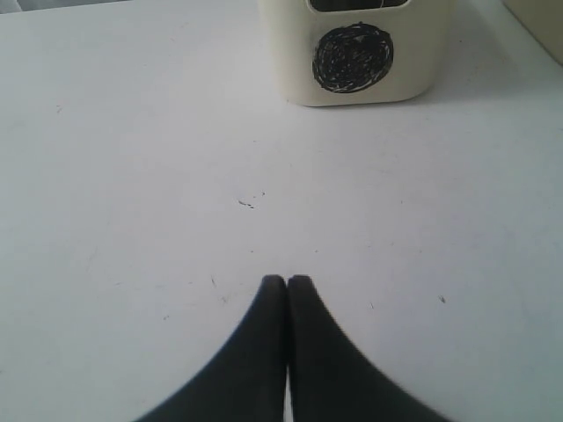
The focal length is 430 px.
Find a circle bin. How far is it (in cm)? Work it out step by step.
Pixel: (422, 61)
Opposite edges: (271, 53), (442, 53)
Size in pixels = 442 - 271 = 171 px
Real size ≈ 13.4 cm
Depth = focal length · real size / size in pixels = 430 · 13.4 / 171 = 33.7 cm
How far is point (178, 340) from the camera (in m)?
0.23
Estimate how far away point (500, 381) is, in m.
0.20
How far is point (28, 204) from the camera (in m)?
0.31
